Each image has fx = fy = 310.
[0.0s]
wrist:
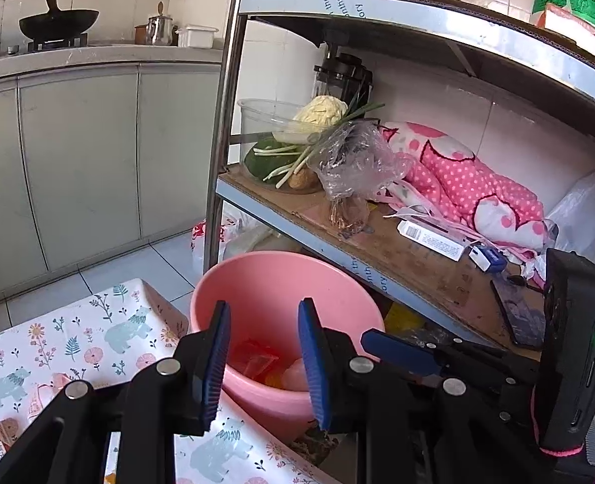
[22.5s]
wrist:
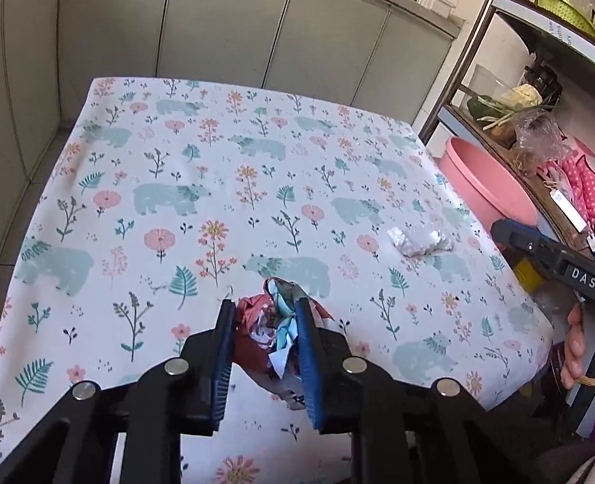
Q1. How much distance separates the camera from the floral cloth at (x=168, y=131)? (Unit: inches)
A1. Estimated at 11.8 inches.

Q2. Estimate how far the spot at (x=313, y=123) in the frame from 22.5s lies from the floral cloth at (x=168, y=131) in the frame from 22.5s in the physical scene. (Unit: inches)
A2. My estimate is 8.2 inches.

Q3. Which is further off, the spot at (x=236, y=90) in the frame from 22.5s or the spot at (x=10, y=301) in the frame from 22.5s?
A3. That's the spot at (x=236, y=90) in the frame from 22.5s.

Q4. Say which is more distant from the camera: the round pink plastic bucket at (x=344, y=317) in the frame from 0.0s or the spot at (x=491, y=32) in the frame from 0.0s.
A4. The round pink plastic bucket at (x=344, y=317) in the frame from 0.0s, it's more distant.

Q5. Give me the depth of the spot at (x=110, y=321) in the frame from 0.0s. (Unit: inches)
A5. About 11.8 inches.

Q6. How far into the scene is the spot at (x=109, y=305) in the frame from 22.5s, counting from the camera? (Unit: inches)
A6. Looks like 6.4 inches.

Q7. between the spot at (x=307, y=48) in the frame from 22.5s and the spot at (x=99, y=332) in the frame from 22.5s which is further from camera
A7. The spot at (x=307, y=48) in the frame from 22.5s is the farther one.

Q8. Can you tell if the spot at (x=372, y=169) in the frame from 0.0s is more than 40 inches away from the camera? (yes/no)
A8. No

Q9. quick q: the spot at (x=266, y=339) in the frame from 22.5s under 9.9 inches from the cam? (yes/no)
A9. Yes

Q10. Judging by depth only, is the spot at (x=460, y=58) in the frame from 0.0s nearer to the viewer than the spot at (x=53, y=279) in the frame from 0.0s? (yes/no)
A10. Yes

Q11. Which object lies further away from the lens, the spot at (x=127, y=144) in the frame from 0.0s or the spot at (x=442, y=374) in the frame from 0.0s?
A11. The spot at (x=127, y=144) in the frame from 0.0s is farther.

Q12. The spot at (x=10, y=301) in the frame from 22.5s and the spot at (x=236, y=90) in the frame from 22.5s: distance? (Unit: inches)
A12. The distance is about 15.0 inches.

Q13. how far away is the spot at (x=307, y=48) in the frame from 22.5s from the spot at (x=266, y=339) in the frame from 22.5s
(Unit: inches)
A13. About 44.8 inches.

